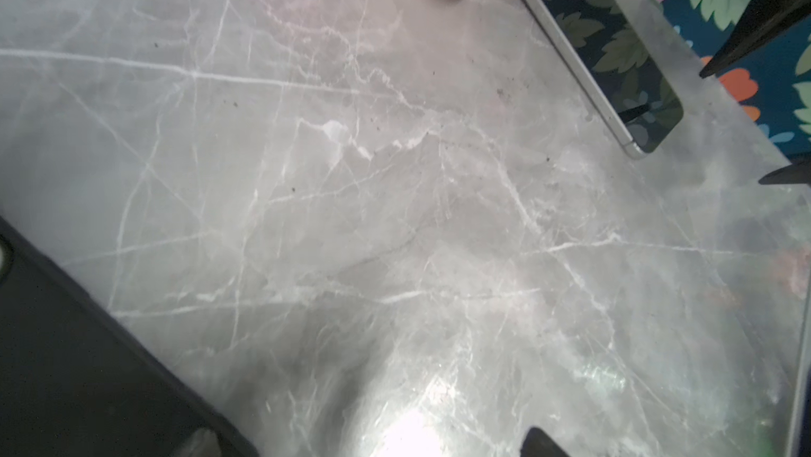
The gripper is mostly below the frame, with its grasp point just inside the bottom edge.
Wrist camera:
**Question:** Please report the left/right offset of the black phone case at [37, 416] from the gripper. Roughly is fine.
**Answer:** Left by 104 millimetres

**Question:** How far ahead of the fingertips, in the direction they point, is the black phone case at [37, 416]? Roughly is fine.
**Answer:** 17 millimetres

